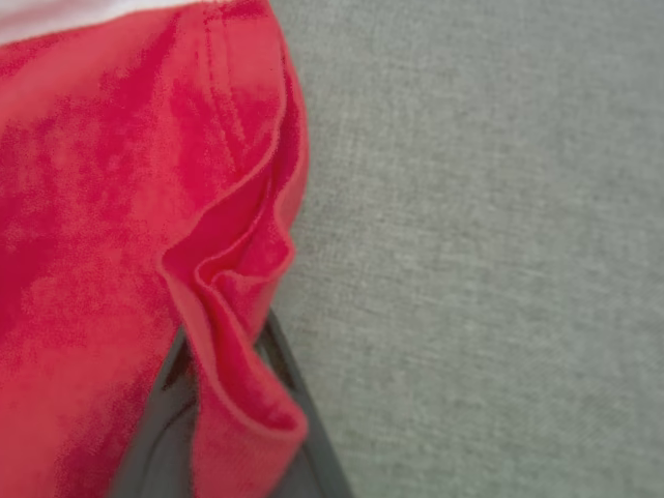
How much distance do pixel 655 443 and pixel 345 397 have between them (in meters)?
0.060

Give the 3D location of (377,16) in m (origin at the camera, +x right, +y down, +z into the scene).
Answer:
(0.012, -0.065, 0.152)

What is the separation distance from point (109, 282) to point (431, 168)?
0.078 metres

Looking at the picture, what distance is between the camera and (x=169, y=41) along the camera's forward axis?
0.406ft

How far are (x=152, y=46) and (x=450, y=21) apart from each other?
0.275ft

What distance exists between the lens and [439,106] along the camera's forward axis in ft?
0.452

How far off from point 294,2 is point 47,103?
0.253ft

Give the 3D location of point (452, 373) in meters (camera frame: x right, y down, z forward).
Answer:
(0.023, 0.025, 0.105)

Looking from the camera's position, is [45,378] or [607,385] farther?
[607,385]

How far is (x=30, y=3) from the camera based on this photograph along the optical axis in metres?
0.117

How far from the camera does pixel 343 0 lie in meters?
0.153

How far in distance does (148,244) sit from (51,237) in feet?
0.067

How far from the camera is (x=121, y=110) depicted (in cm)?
11.3

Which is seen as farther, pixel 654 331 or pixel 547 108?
pixel 547 108

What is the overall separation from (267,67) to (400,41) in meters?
0.043

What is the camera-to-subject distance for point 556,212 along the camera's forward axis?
5.02 inches

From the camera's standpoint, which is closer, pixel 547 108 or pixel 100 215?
pixel 100 215

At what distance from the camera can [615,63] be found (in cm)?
15.6

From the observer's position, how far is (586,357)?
0.112 meters

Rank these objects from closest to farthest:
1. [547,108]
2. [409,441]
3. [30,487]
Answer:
[30,487], [409,441], [547,108]

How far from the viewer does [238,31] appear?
0.129 m

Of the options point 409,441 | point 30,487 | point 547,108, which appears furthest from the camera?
point 547,108

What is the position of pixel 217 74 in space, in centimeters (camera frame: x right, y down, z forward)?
(-2.8, -4.2, 12.2)
